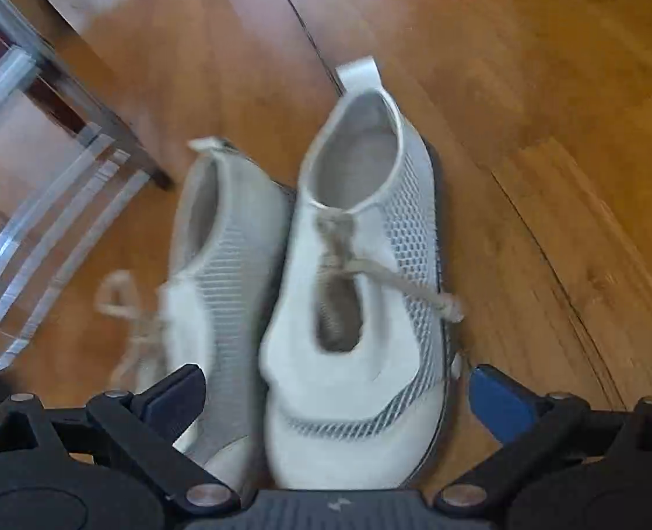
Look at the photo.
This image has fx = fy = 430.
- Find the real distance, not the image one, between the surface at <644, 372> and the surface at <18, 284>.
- about 69 cm
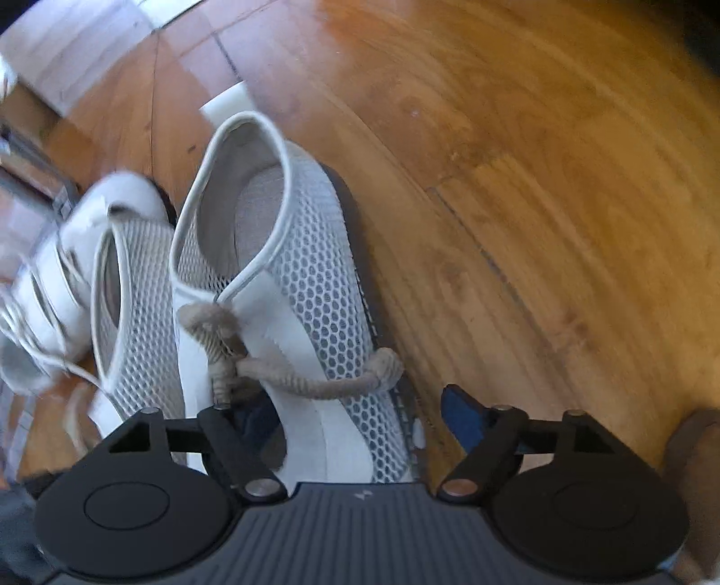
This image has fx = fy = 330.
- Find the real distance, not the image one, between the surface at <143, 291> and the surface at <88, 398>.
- about 18 cm
